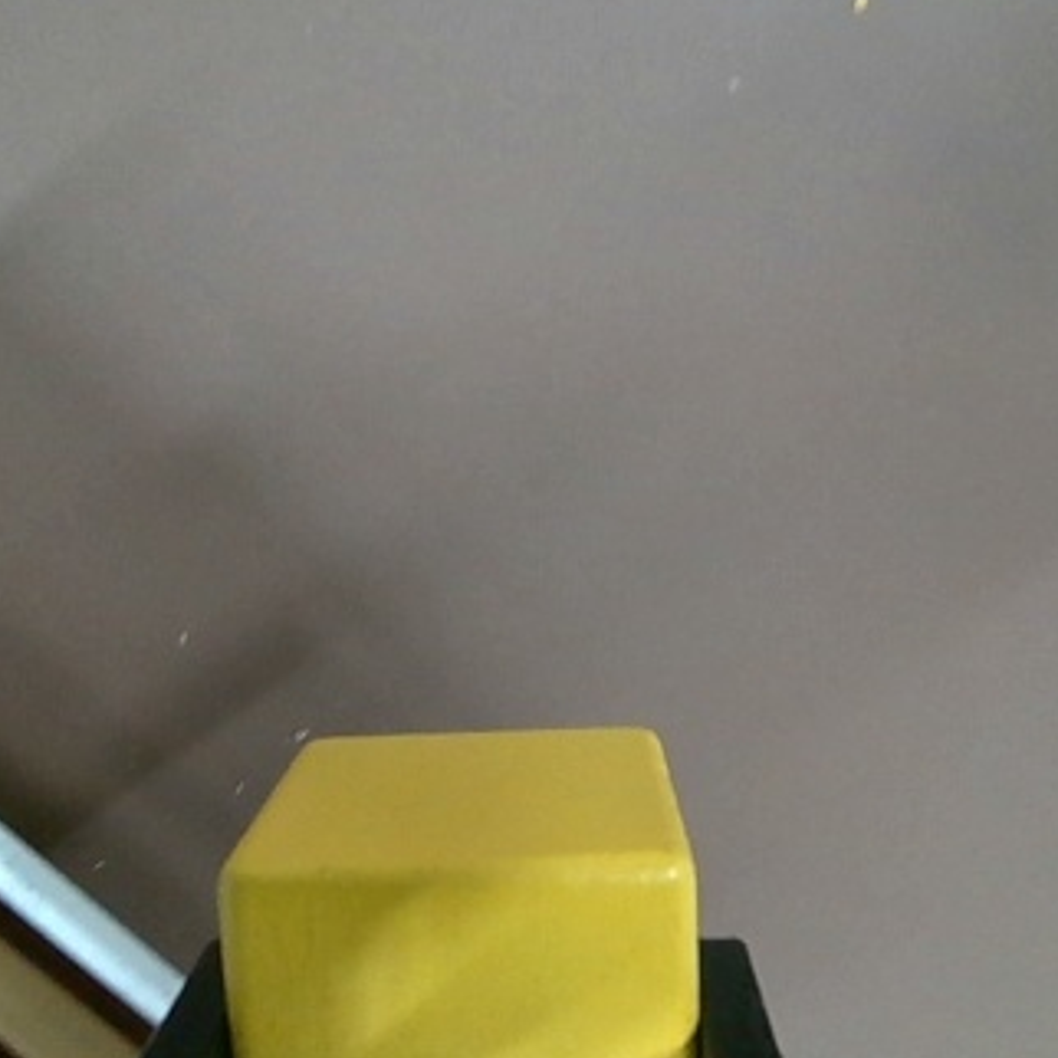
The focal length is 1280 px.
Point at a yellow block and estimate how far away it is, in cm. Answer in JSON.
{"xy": [461, 911], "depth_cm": 12.9}
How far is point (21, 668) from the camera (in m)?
0.452
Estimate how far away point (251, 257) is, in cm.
40.8
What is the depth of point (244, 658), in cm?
45.4
